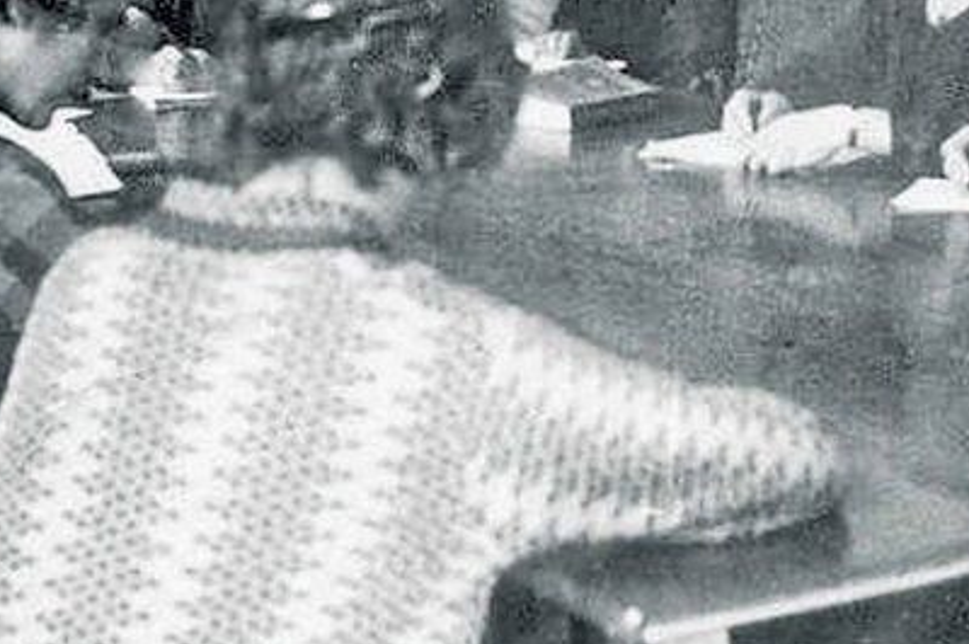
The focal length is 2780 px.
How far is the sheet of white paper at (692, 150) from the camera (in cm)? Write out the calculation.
Edge pixels: (639, 151), (746, 151)
Real size ≈ 13.2 cm
Size in the image = 746 - 639 = 107 px
Depth = focal length × real size / size in the image = 2780 × 13.2 / 107 = 343.0 cm
